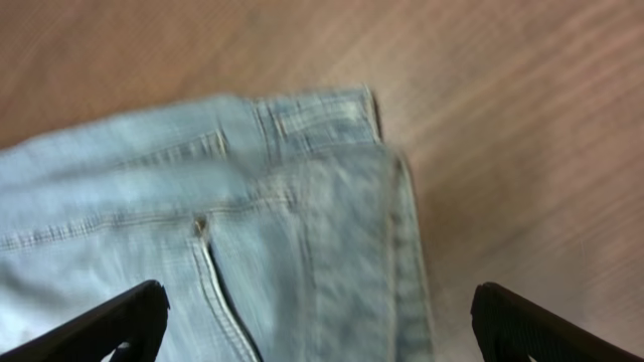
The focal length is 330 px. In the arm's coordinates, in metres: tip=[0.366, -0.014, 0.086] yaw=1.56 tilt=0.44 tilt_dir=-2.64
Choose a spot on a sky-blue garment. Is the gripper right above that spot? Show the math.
Sky-blue garment: at (228, 196)
Going straight down, the gripper lands at: (355, 236)
Offset right in the picture ≈ -0.081 m
Offset up in the picture ≈ 0.019 m
Picture right, in the arm's axes = (cos(yaw), sin(yaw)) = (cos(1.56), sin(1.56)) = (0.011, 1.000)
Picture up, in the arm's axes = (-sin(yaw), cos(yaw)) = (-1.000, 0.011)
Move = offset right × picture right + offset up × picture up = -0.081 × (0.011, 1.000) + 0.019 × (-1.000, 0.011) = (-0.020, -0.081) m
Target = tip + move = (0.366, -0.014) + (-0.020, -0.081) = (0.346, -0.095) m
Length of the move = √((-0.020)² + (-0.081)²) = 0.083 m
Lined up (within 0.02 m)? 0.083 ≥ 0.02, so no
